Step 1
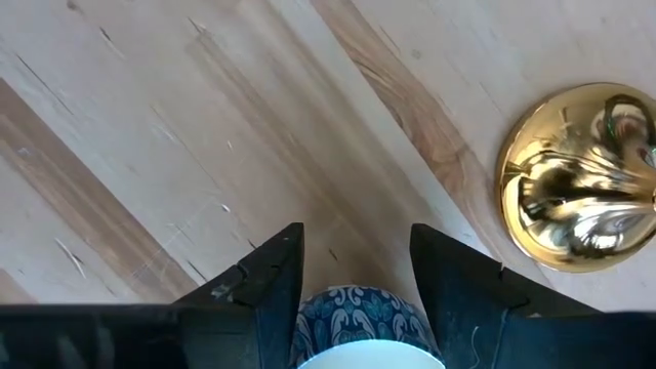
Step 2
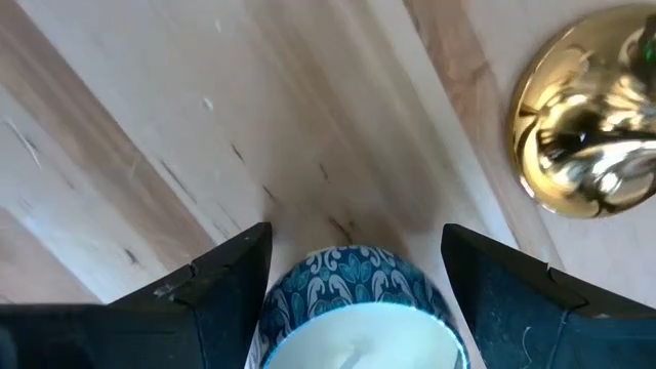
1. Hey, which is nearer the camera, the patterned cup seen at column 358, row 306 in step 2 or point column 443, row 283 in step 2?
the patterned cup seen at column 358, row 306 in step 2
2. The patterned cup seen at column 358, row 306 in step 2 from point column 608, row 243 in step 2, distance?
4.2 inches
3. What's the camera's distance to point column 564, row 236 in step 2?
4.7 inches
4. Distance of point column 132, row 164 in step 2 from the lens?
3.9 inches
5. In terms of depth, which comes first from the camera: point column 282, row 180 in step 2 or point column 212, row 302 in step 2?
point column 212, row 302 in step 2
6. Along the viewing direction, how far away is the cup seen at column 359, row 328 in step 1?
3.3 inches
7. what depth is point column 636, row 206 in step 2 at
4.7 inches
